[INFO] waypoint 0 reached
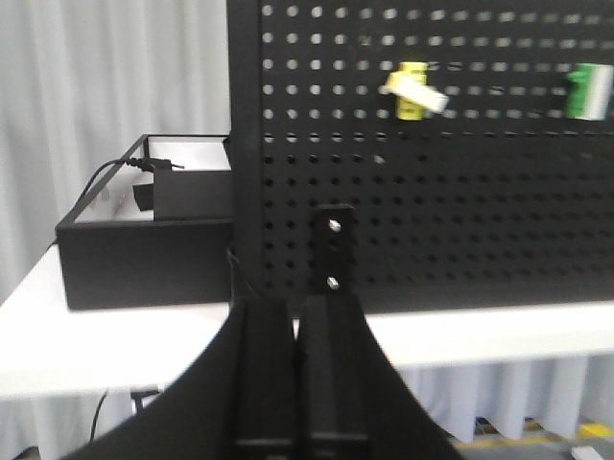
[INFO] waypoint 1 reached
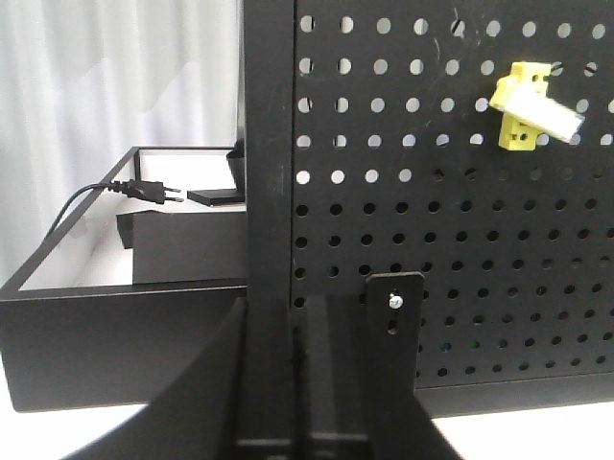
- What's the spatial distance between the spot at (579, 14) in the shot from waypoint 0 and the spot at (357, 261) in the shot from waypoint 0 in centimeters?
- Estimated: 22.9 cm.
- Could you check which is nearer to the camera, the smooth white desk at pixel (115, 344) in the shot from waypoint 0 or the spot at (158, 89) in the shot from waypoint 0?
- Pretty sure it's the smooth white desk at pixel (115, 344) in the shot from waypoint 0.
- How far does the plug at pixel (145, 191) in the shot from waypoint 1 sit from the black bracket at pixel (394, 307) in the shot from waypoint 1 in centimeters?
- They're about 28.7 cm apart.
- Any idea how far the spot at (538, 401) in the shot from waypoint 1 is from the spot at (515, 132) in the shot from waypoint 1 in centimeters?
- About 16.4 cm apart.
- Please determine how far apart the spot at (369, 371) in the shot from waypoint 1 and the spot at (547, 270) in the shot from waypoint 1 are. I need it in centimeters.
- roughly 19.9 cm
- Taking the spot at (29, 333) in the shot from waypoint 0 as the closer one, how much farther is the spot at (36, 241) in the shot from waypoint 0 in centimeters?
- Around 70.6 cm deeper.
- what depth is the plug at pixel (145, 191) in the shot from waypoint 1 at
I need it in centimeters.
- 44.0 cm, roughly.
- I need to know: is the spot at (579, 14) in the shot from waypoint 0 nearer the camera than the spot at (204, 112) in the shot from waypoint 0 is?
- yep
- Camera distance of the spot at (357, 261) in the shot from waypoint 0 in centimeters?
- I'd estimate 35.7 cm.
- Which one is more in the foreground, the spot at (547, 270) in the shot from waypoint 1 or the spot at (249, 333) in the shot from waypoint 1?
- The spot at (249, 333) in the shot from waypoint 1 is the nearer one.
